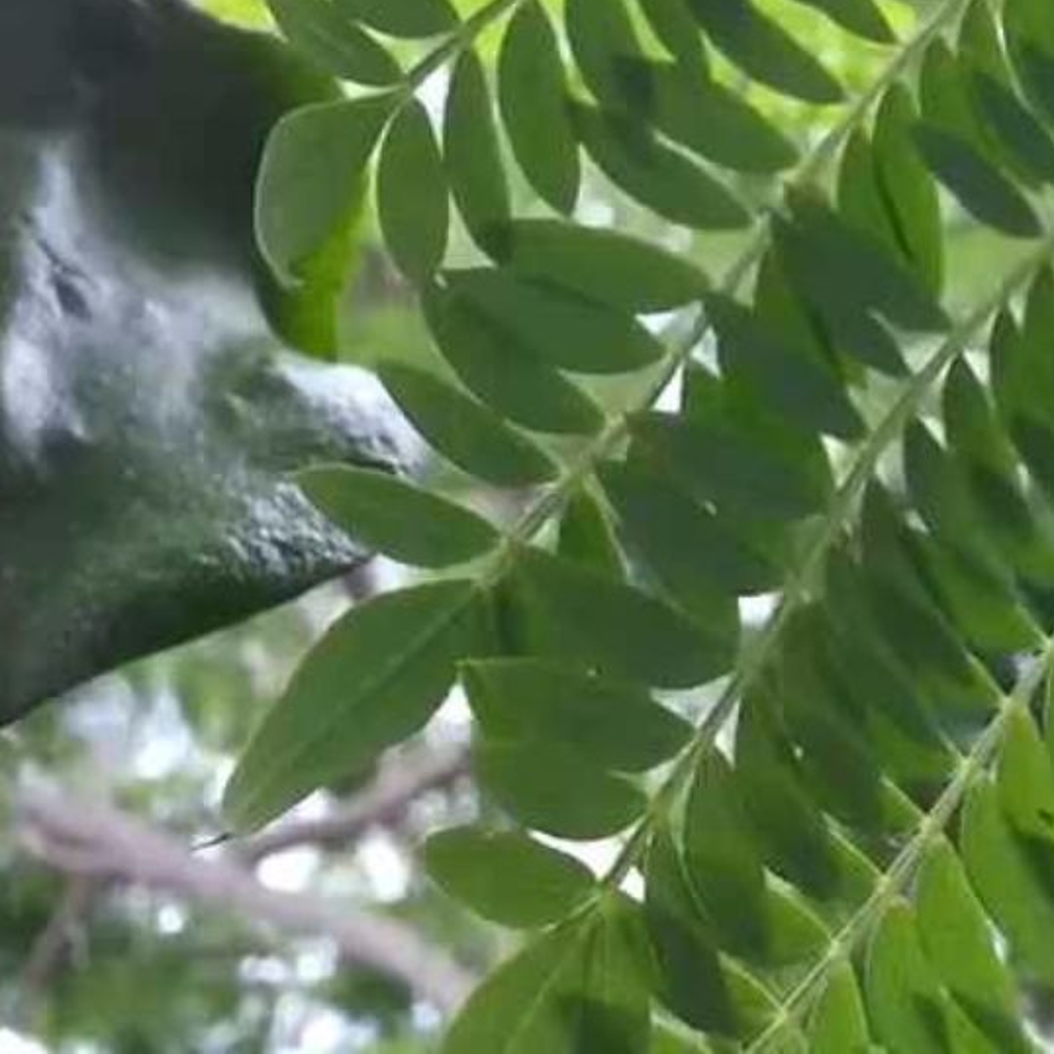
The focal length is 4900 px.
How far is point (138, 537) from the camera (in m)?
2.19
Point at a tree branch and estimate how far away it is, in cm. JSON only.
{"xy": [232, 892], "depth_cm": 401.2}
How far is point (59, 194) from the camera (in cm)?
224.9
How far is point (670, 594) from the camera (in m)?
2.10
